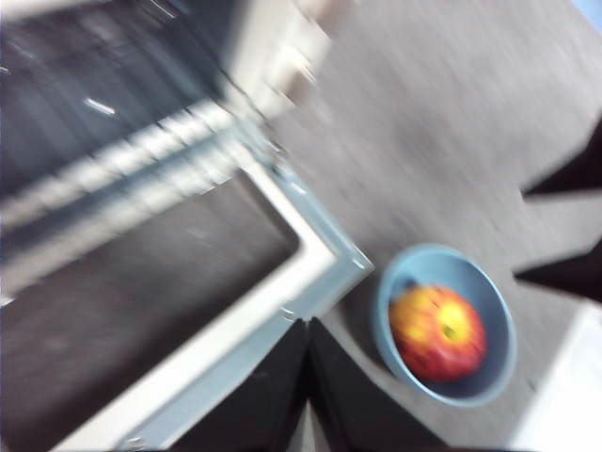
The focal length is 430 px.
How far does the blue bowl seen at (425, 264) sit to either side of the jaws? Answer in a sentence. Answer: Lining my fingers up with the blue bowl seen at (425, 264) takes a sideways move of 4.0 in right.
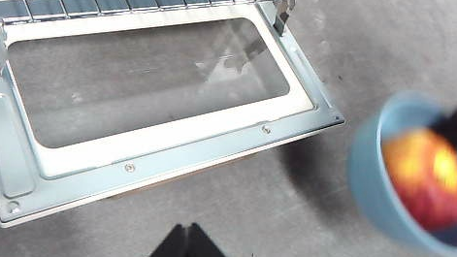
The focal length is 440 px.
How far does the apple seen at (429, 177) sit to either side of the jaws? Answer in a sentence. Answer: Lining my fingers up with the apple seen at (429, 177) takes a sideways move of 7.2 in right.
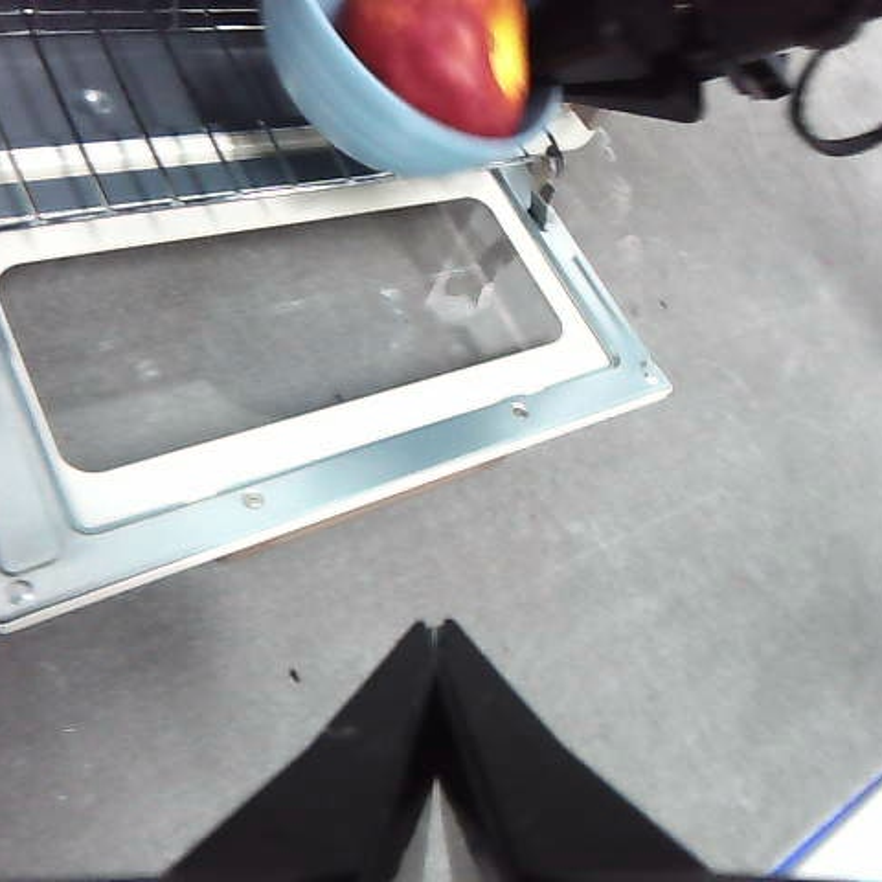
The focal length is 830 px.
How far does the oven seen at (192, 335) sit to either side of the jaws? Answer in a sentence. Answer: Lining my fingers up with the oven seen at (192, 335) takes a sideways move of 4.2 in left.
